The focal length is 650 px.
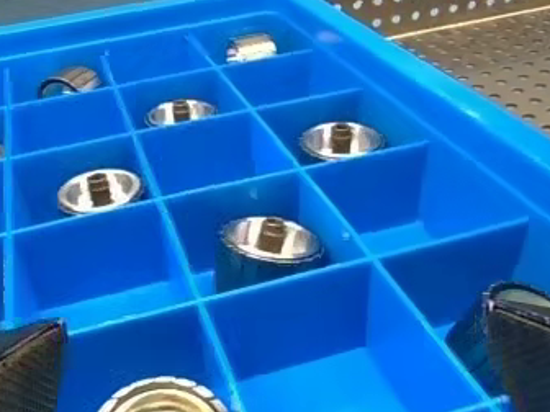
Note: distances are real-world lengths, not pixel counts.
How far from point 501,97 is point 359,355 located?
240 mm

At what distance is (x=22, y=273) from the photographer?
0.677 ft

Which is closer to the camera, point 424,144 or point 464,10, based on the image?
point 424,144

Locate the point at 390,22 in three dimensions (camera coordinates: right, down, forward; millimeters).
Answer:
(84, -135, 495)

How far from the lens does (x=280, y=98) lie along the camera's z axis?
33.2 centimetres

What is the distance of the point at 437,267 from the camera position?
0.20 meters

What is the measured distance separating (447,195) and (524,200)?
0.04 metres

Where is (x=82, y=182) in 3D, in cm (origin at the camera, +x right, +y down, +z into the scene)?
(-7.4, -0.9, 24.7)

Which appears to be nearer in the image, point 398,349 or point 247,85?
point 398,349

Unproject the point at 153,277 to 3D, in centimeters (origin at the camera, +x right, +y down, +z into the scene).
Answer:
(-4.5, 2.6, 23.5)

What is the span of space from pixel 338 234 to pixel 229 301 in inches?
1.83

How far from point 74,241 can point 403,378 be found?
0.12 metres

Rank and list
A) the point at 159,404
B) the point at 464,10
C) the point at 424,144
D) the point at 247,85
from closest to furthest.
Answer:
the point at 159,404 < the point at 424,144 < the point at 247,85 < the point at 464,10

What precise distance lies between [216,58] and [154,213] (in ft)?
0.54

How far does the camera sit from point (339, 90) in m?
0.31

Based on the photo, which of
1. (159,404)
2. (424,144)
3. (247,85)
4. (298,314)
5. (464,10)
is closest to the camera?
(159,404)

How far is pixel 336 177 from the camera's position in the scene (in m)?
0.24

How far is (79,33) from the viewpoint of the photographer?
34.0 centimetres

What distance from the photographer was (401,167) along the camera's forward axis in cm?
24.8

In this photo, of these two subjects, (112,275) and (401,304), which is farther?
(112,275)

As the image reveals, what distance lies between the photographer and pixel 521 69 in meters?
0.43

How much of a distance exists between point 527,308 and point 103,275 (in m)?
0.16

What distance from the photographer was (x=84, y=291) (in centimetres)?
22.8
